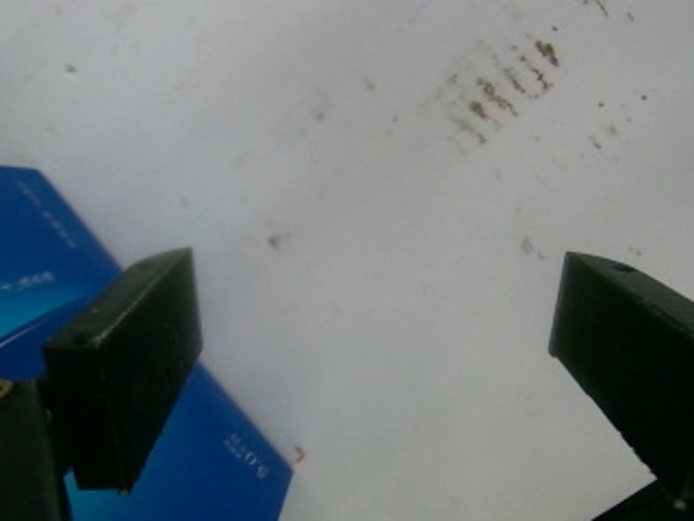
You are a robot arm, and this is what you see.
the point at (296, 211) distance from viewpoint: 271 mm.
the point at (588, 55) distance from viewpoint: 251 mm.
the point at (450, 74) distance from viewpoint: 255 mm.
the point at (506, 335) distance from viewpoint: 277 mm.
the point at (617, 443) distance from viewpoint: 284 mm.
the point at (207, 209) distance from viewpoint: 274 mm.
camera depth of the point at (675, 40): 247 mm.
